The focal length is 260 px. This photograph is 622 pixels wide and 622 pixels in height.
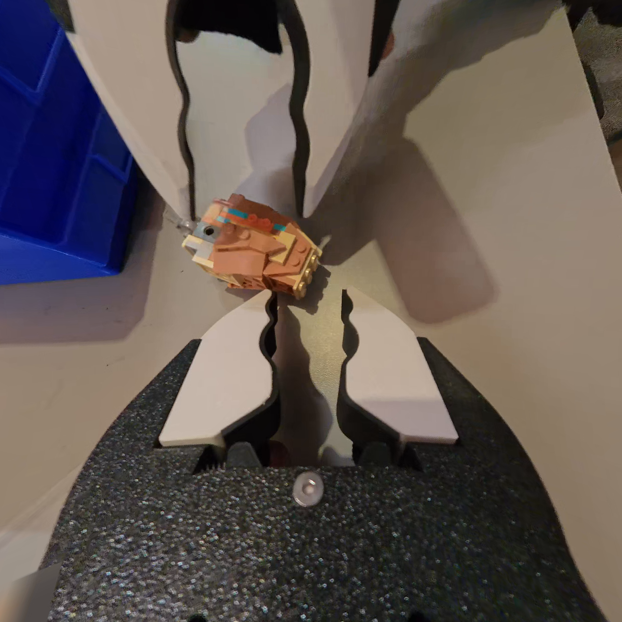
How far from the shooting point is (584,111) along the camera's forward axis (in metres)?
0.153

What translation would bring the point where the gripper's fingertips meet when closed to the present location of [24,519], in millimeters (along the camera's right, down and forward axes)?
(-167, 132, 9)

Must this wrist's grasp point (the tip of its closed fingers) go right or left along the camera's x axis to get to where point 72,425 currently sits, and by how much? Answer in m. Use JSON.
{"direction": "left", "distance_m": 0.150}

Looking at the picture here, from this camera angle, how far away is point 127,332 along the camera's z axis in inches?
6.90

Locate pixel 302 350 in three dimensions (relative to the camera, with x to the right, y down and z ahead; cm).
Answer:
(-0.5, 2.3, 14.9)

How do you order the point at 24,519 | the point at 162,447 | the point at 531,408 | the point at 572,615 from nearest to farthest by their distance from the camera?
the point at 572,615 < the point at 162,447 < the point at 531,408 < the point at 24,519

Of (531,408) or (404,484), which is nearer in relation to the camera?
(404,484)

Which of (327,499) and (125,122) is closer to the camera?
(327,499)

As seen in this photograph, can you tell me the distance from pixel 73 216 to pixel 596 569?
28.9cm

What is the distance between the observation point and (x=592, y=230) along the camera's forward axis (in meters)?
0.136

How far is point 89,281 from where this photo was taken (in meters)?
0.193

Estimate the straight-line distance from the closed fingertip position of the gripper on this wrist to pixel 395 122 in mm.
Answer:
136

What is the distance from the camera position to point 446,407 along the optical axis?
69 millimetres

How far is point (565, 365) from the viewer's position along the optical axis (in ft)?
0.402

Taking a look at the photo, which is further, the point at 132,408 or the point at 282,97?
the point at 282,97

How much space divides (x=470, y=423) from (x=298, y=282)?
88 millimetres

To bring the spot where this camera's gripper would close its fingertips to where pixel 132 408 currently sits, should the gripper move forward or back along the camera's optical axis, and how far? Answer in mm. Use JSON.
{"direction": "back", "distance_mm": 75}

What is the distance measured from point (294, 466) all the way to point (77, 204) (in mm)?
185

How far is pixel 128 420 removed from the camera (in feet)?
0.218

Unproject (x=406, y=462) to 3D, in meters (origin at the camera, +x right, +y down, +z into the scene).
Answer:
(0.023, 0.037, 0.064)

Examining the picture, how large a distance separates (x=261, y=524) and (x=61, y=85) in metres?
0.225

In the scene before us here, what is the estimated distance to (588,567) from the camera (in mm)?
103

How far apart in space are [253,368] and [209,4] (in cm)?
13.7

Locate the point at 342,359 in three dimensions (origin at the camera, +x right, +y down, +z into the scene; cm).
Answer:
(1.7, 2.7, 14.4)

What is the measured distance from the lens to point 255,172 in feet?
0.624

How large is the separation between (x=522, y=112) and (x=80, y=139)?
0.875ft

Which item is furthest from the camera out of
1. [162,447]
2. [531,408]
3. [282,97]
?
[282,97]
